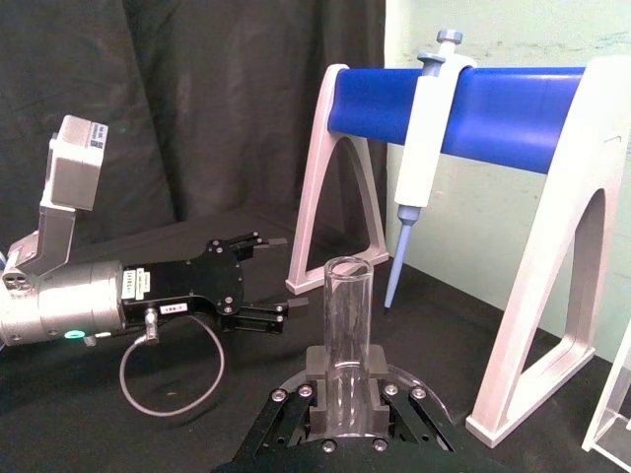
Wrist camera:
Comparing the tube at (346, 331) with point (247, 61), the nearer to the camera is the tube at (346, 331).
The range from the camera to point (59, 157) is 0.21 m.
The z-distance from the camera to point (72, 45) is 0.54 m.
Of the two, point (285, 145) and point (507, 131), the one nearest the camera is point (507, 131).
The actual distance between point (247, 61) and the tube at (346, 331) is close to 0.67 m.
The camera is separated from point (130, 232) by 0.69 m.
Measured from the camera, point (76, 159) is 0.21 m away.
